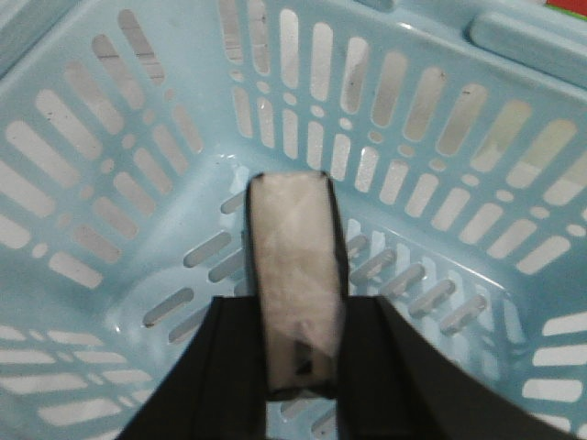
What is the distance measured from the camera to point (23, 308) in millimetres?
227

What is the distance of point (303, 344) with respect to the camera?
0.093 m

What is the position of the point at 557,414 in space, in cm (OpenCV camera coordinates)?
(13.1, 10.1, 22.4)

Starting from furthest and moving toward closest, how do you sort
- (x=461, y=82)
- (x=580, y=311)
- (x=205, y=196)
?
1. (x=205, y=196)
2. (x=580, y=311)
3. (x=461, y=82)

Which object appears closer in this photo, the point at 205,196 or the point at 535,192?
the point at 535,192

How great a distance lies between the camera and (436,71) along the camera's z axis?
20.2 cm

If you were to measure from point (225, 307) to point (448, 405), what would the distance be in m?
0.053

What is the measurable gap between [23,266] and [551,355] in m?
0.287

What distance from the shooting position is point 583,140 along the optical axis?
0.625 feet

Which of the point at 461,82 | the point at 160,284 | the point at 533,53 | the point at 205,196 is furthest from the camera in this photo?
the point at 205,196

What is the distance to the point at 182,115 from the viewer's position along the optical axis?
0.964 ft

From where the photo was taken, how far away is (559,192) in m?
0.222

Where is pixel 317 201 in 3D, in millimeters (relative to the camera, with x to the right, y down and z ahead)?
(6, -2, 105)

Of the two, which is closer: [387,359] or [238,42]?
[387,359]

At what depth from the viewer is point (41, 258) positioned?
0.240 metres

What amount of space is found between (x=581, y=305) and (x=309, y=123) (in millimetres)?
184

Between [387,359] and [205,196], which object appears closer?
[387,359]

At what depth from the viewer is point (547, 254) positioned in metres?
0.264

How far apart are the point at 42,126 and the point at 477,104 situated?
0.650 feet

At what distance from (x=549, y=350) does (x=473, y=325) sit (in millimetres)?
49

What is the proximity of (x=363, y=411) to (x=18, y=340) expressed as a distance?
18.8 cm

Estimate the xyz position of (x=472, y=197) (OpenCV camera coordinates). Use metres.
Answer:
(0.104, -0.007, 0.259)

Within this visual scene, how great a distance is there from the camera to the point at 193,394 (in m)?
0.078
